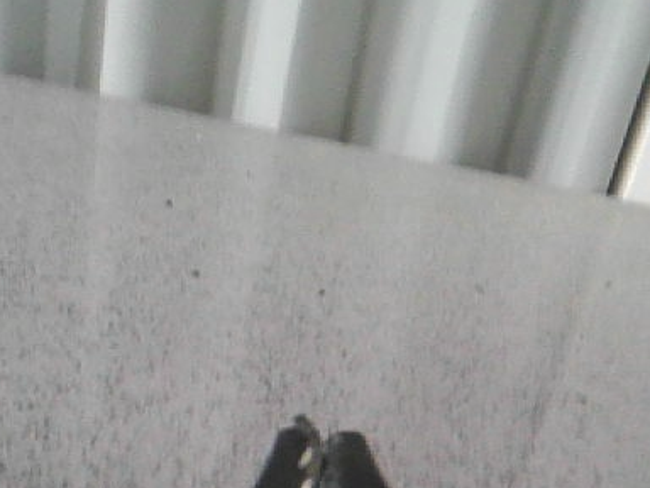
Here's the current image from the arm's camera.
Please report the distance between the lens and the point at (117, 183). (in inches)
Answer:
Roughly 19.1 inches from the viewpoint.
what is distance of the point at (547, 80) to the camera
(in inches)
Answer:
It's about 26.2 inches away.
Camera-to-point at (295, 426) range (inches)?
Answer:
11.2 inches from the camera.
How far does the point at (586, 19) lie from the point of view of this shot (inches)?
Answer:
It's 25.0 inches away.
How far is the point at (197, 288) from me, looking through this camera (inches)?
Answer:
The point at (197, 288) sits about 14.9 inches away.
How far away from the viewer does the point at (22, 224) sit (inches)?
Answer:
Close to 16.1 inches.
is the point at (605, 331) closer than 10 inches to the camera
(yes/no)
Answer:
no
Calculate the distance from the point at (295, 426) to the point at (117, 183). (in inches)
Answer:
Just about 9.8 inches.
